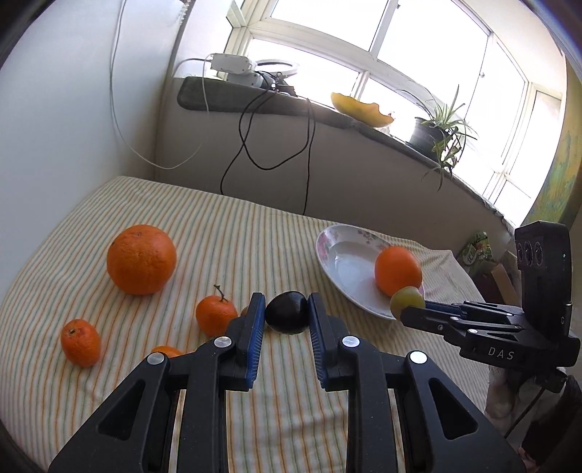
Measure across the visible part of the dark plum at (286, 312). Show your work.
Real size ~ 2.3 cm
Endpoints: (285, 291), (288, 334)
Apparent size = sqrt((288 - 285)**2 + (334 - 291)**2) = 43 px
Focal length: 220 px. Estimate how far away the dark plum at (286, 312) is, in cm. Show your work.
Depth = focal length * real size / apparent size = 220 * 2.3 / 43 = 11.8 cm
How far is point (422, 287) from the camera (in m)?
0.276
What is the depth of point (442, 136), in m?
0.455
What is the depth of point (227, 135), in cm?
46.5
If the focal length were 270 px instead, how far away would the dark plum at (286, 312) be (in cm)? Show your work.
Depth = focal length * real size / apparent size = 270 * 2.3 / 43 = 14.4 cm
